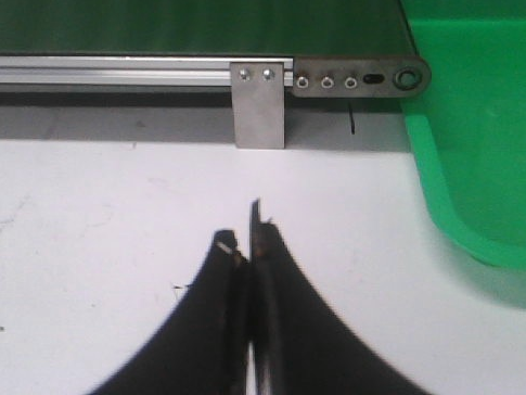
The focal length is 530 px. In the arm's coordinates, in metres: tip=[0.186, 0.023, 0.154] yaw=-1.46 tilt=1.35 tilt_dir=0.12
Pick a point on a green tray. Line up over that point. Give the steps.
Green tray: at (497, 128)
Going straight down, the gripper lands: below the image
Offset right in the image ~ 0.166 m
Offset up in the image ~ 0.226 m
Image right, in the arm's axes = (cos(yaw), sin(yaw)) = (cos(-1.46), sin(-1.46)) = (0.111, -0.994)
Image up, in the arm's axes = (-sin(yaw), cos(yaw)) = (0.994, 0.111)
Move = offset right * image right + offset up * image up = 0.166 * (0.111, -0.994) + 0.226 * (0.994, 0.111) = (0.243, -0.140) m
Target = tip + move = (0.186, 0.023) + (0.243, -0.140) = (0.429, -0.117) m
Length of the move = sqrt(0.243**2 + (-0.140)**2) = 0.280 m
Already lined up (within 0.02 m)? 0.280 >= 0.02, so no
